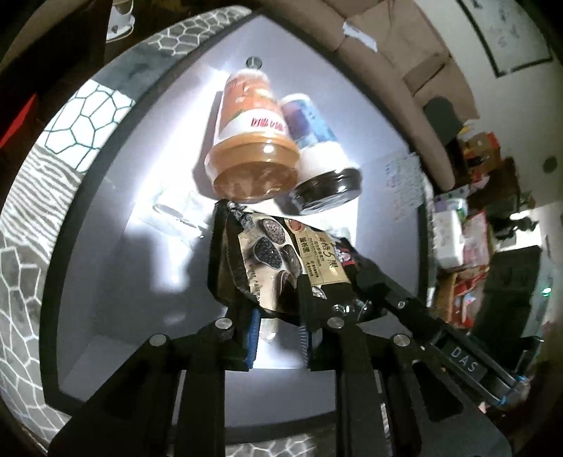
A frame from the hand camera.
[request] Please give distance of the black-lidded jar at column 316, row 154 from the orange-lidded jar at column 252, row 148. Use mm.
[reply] 78
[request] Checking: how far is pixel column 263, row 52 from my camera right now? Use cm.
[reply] 19.9
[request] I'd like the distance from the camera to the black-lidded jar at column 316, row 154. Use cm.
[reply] 20.0
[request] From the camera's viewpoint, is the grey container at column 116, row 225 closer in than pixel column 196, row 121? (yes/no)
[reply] yes
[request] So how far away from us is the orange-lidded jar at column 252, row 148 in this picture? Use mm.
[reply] 146
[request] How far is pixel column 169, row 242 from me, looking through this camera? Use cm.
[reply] 16.7
